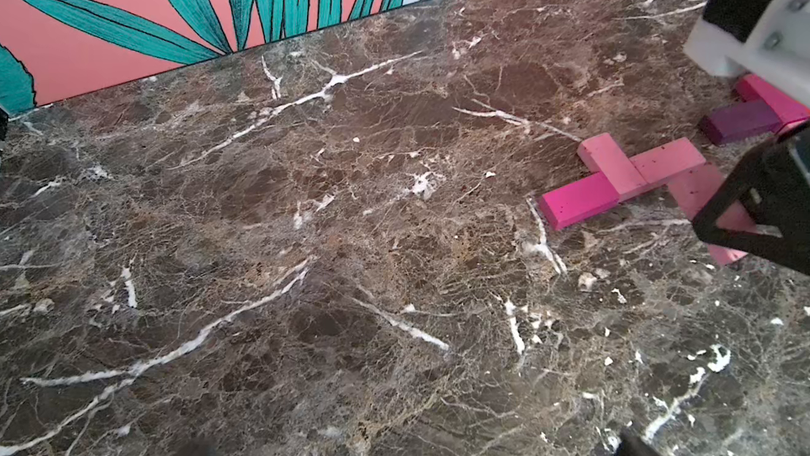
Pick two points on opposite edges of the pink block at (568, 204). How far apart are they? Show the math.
True size ≈ 6.6 cm
Endpoints: (544, 215), (613, 187)
Size in the image = √((613 − 544)² + (215 − 187)²) = 74 px
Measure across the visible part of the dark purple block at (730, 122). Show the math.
True size ≈ 6.7 cm
Endpoints: (701, 130), (774, 112)
Size in the image = √((774 − 701)² + (130 − 112)²) = 75 px
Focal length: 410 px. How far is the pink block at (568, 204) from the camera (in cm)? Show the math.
Depth = focal length × true size / size in the image = 410 × 6.6 / 74 = 36.6 cm
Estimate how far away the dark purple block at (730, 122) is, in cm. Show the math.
Depth = focal length × true size / size in the image = 410 × 6.7 / 75 = 36.6 cm
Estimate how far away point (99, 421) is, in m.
0.300
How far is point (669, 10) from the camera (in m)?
0.485
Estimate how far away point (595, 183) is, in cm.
36.0
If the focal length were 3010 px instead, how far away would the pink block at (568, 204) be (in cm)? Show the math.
Depth = focal length × true size / size in the image = 3010 × 6.6 / 74 = 268.5 cm
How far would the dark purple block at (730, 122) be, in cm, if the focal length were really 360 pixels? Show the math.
Depth = focal length × true size / size in the image = 360 × 6.7 / 75 = 32.2 cm
